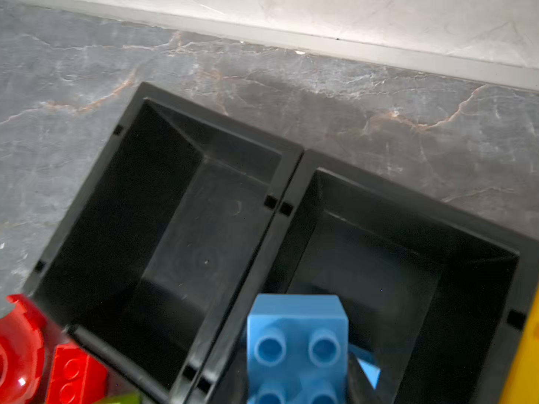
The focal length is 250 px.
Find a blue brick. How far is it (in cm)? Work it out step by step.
Location: (297, 364)
Edges: (247, 368), (346, 369)
Span in pixels = sqrt((346 - 247)**2 + (369 - 368)**2) = 99 px
Physical span ~ 3.1 cm
Distance from the camera = focal length * physical span / span in pixels = 250 * 3.1 / 99 = 7.8 cm
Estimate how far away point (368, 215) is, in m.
0.162
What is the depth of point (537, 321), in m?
0.105
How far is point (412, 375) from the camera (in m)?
0.162
